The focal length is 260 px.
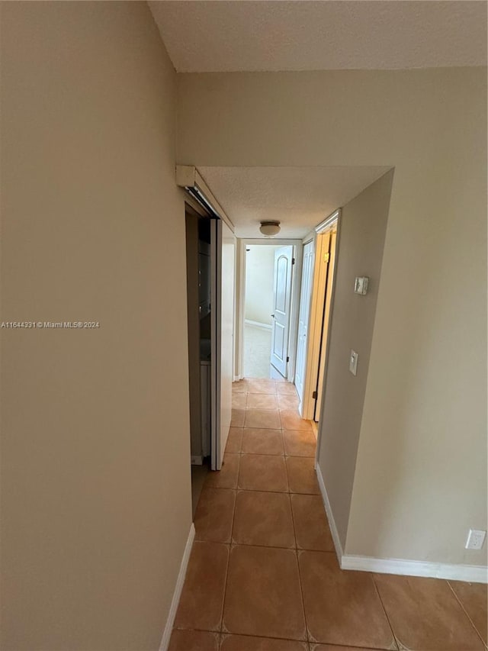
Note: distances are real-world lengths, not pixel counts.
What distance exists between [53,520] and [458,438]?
5.53ft

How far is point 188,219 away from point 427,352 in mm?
1738

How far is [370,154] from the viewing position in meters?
1.10

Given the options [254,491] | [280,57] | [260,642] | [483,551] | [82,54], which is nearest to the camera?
[82,54]

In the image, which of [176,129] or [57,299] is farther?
[176,129]

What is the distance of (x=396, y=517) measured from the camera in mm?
1454

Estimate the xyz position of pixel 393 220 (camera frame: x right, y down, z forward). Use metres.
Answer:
(0.65, -0.46, 1.15)

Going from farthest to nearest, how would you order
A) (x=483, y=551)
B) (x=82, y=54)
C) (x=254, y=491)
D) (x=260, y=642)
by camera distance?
(x=254, y=491)
(x=483, y=551)
(x=260, y=642)
(x=82, y=54)

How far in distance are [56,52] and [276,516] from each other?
2351 mm

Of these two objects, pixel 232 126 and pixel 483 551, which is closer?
pixel 232 126

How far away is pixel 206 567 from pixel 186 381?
1.08 meters

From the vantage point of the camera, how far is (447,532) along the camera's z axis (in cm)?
145

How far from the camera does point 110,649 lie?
0.76 meters

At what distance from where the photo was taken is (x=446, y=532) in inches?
57.2

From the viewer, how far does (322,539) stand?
168 cm

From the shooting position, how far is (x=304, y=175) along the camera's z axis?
47.6 inches

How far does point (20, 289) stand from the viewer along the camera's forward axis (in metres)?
0.45

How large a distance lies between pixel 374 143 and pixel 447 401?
1235 millimetres

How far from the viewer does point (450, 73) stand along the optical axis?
3.39 ft

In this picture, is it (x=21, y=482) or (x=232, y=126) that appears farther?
(x=232, y=126)

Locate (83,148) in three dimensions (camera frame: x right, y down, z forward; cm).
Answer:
(-34, -38, 56)

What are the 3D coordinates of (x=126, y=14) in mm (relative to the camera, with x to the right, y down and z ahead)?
(-313, -825, 700)

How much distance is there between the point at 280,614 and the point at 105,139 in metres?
2.06
